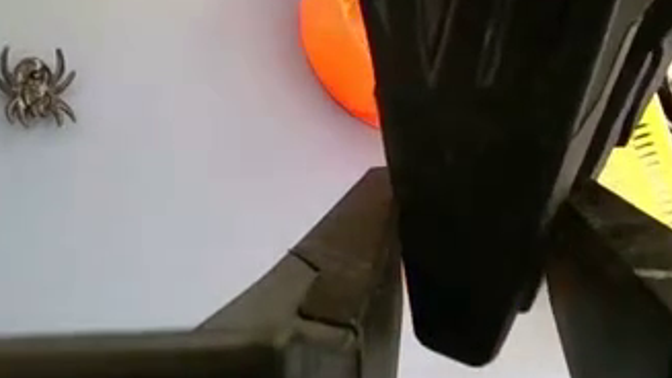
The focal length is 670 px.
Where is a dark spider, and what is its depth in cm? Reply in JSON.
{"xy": [31, 85], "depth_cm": 24.1}
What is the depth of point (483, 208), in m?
0.087
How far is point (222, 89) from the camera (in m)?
0.302
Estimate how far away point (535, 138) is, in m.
0.081
